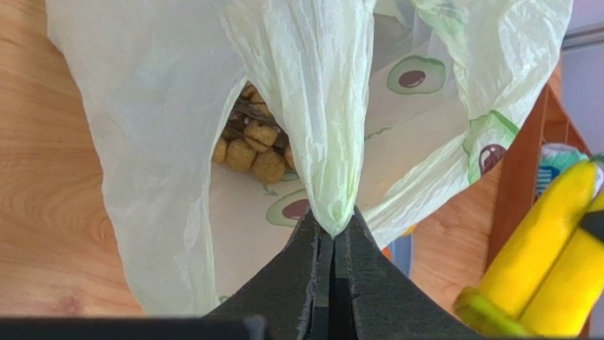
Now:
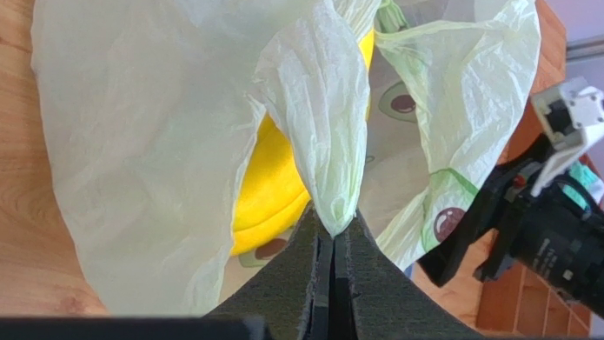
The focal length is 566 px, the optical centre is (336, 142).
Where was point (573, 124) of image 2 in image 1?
moved
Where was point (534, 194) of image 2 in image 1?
moved
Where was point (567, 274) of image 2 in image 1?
moved
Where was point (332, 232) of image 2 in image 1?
on the gripper
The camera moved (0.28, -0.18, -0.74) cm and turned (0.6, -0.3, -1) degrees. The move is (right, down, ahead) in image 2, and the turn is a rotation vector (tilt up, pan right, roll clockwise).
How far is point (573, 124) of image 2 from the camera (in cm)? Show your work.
In image 1: it moved, so can't triangulate
Depth ≈ 35.0 cm
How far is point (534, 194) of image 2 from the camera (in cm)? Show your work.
In image 1: it moved, so can't triangulate
Depth ≈ 37.2 cm
